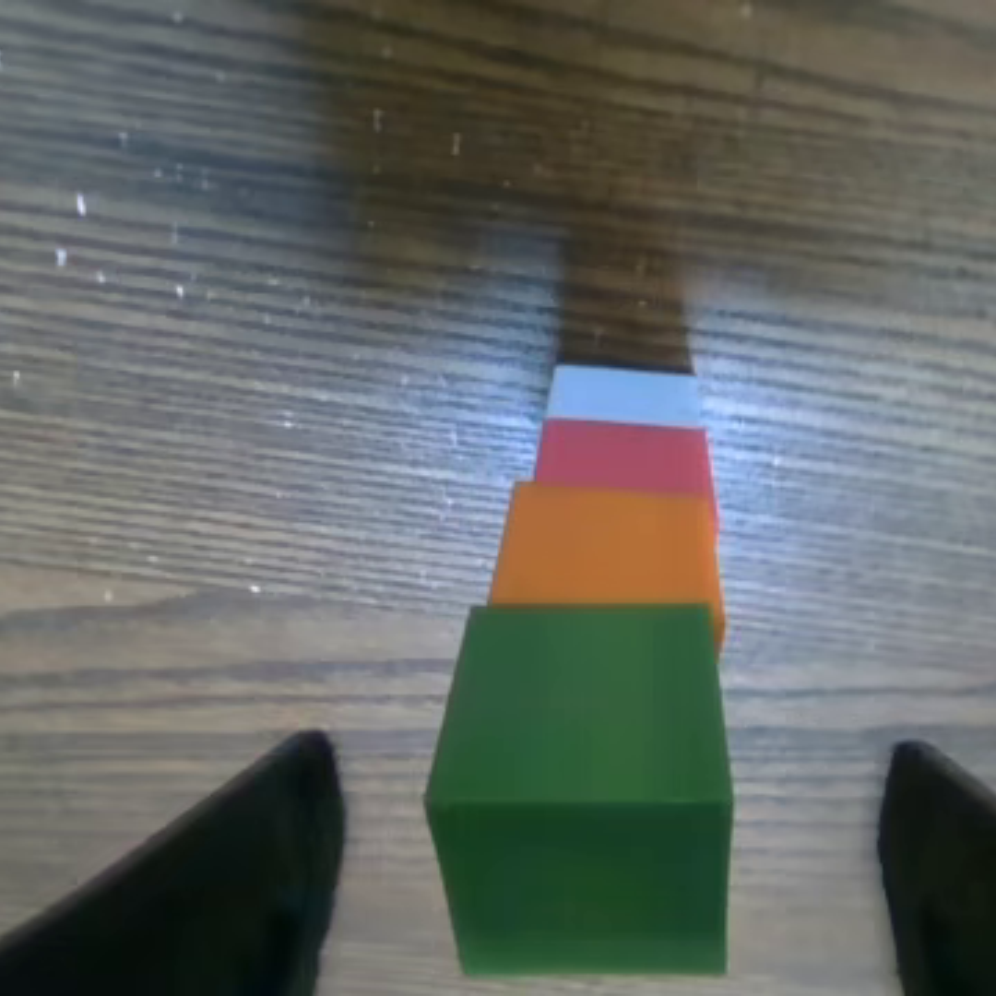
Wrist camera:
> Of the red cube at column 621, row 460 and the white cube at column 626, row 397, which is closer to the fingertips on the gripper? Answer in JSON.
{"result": "red cube"}
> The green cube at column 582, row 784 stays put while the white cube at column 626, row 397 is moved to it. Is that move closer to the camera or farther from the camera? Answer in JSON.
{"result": "closer"}
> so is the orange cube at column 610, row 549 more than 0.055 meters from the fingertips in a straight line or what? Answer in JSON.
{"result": false}
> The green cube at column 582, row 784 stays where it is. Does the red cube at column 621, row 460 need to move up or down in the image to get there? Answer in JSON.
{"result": "down"}
